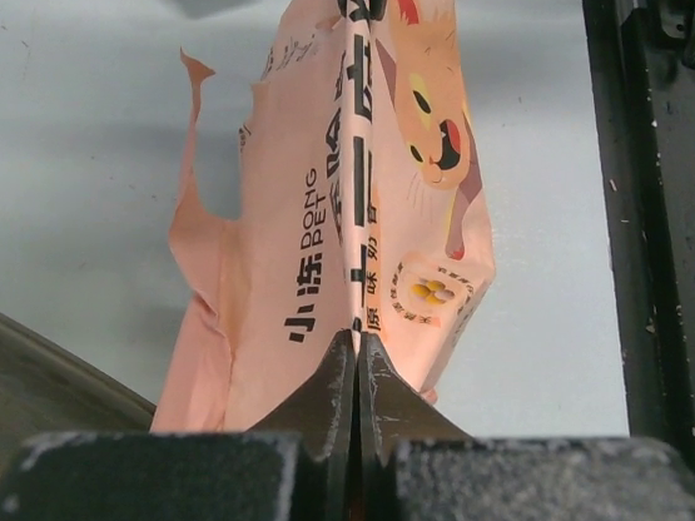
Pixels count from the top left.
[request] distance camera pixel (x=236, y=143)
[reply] 13.0 in.
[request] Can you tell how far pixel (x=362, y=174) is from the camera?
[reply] 5.5 in.
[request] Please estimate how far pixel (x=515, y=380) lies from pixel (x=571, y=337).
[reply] 1.9 in.
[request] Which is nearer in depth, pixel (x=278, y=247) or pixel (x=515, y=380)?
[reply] Pixel (x=278, y=247).
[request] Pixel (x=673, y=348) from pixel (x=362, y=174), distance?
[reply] 11.2 in.
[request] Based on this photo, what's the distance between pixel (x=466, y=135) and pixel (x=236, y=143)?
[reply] 6.3 in.
